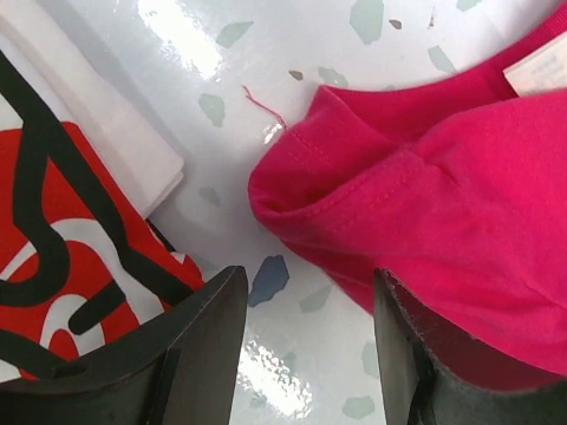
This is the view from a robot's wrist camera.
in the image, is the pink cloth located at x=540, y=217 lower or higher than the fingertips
higher

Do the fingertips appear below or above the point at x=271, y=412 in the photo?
above

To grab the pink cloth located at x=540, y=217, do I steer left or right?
right

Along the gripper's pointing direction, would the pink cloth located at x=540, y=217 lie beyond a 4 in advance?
no

